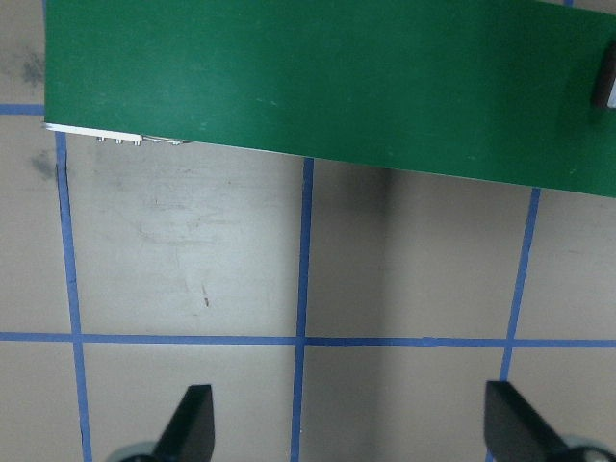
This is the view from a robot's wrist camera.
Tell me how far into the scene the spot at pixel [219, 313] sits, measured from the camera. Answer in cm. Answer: The depth is 48.8 centimetres.
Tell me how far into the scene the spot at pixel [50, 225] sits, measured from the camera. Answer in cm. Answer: The depth is 45.4 centimetres.
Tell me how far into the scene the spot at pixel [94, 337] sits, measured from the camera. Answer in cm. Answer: The depth is 48.7 centimetres.
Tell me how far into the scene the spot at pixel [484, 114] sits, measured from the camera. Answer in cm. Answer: The depth is 37.8 centimetres.
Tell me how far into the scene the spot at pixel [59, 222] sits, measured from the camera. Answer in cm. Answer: The depth is 45.4 centimetres.
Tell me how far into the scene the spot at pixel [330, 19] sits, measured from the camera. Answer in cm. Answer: The depth is 35.4 centimetres.
